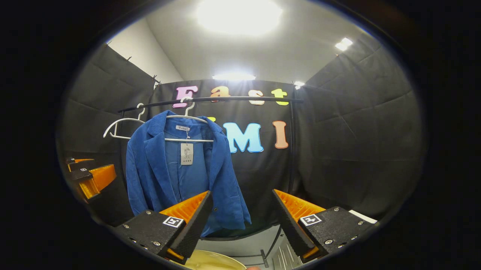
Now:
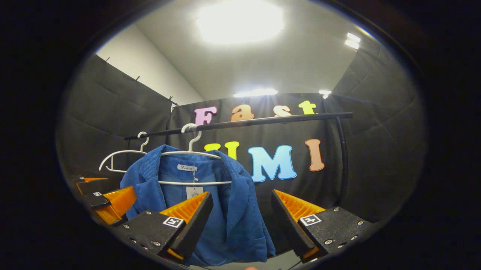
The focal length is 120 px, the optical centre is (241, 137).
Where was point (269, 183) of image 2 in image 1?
[240, 154]
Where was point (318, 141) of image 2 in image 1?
[284, 123]
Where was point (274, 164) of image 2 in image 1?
[244, 138]
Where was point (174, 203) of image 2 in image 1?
[170, 157]
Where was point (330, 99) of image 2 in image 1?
[301, 90]
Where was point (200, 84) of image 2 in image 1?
[182, 64]
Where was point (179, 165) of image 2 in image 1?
[177, 126]
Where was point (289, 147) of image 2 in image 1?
[258, 126]
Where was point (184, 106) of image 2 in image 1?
[166, 84]
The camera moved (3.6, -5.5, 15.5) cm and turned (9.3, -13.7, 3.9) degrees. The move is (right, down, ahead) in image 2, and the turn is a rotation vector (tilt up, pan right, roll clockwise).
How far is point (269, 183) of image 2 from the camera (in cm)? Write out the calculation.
Same point in image 1: (240, 154)
Lens distortion: too large to triangulate
Depth by eye ≈ 75.2 cm
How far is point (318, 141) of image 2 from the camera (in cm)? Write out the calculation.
Same point in image 1: (284, 123)
Lens distortion: too large to triangulate
Depth by eye ≈ 85.9 cm
